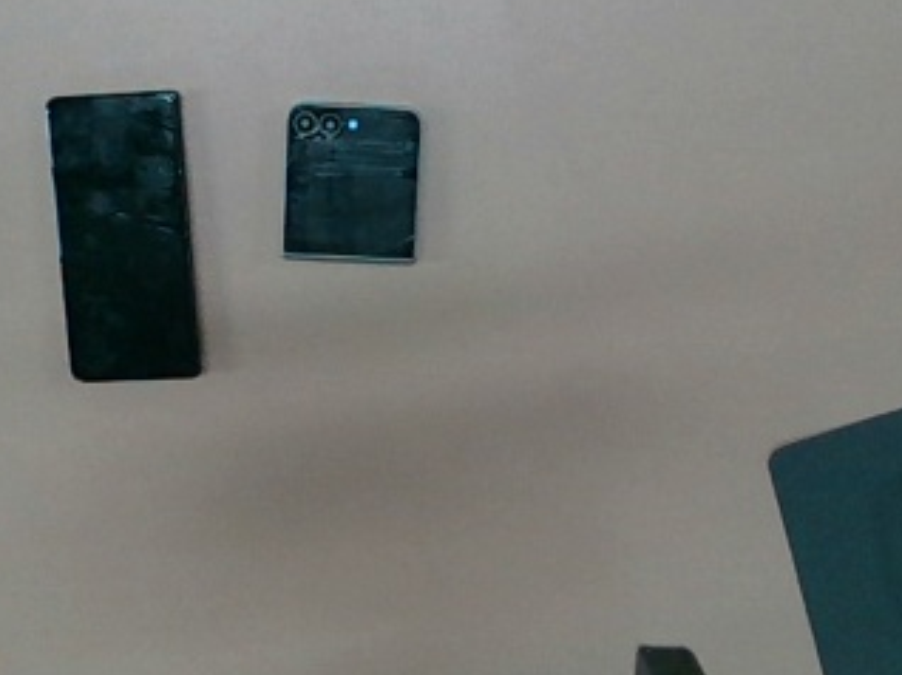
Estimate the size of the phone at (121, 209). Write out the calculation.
Physical size ≈ 15.4 cm
Edges: (112, 95), (136, 378)
Size in the image = √((136 − 112)² + (378 − 95)²) = 284 px
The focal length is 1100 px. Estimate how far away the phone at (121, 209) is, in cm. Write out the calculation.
Depth = focal length × physical size ÷ size in the image = 1100 × 15.4 ÷ 284 = 59.6 cm
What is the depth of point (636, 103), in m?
0.589
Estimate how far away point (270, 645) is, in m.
0.648
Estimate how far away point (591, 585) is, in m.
0.641
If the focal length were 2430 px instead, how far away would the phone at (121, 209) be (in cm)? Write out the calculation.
Depth = focal length × physical size ÷ size in the image = 2430 × 15.4 ÷ 284 = 131.8 cm
